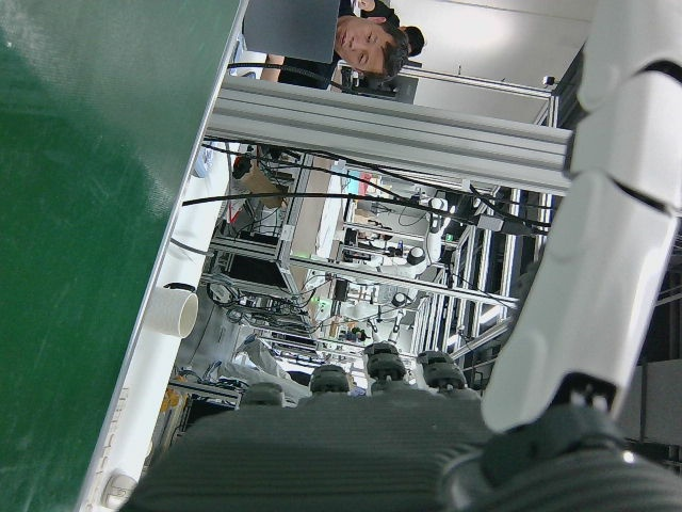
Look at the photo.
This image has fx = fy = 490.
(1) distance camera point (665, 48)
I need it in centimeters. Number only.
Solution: 9.5
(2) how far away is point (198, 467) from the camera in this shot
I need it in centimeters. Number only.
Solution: 9.4
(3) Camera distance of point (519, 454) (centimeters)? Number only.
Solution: 8.8
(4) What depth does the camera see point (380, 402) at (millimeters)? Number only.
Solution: 119
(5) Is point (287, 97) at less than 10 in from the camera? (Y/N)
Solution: N
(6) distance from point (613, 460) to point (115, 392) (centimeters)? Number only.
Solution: 29.1
